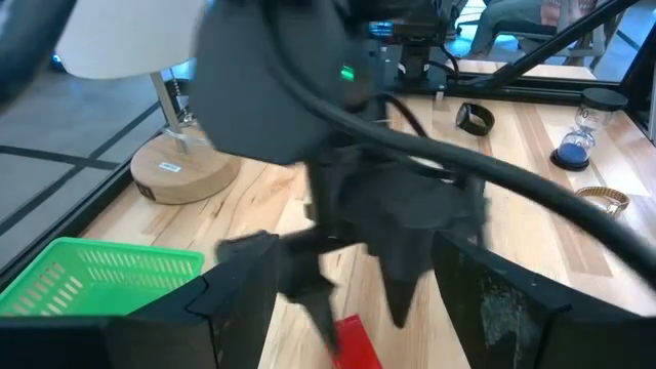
If the lamp shade at pixel x=128, y=37 were moved slightly rightward in the frame, would it get farther from the red block at pixel x=356, y=337 in the image?
A: no B: yes
A
After a horizontal flip of the picture, which one should I tell a viewer is the rightmost, the red block at pixel x=356, y=337 or the lamp shade at pixel x=128, y=37?
A: the lamp shade B: the red block
A
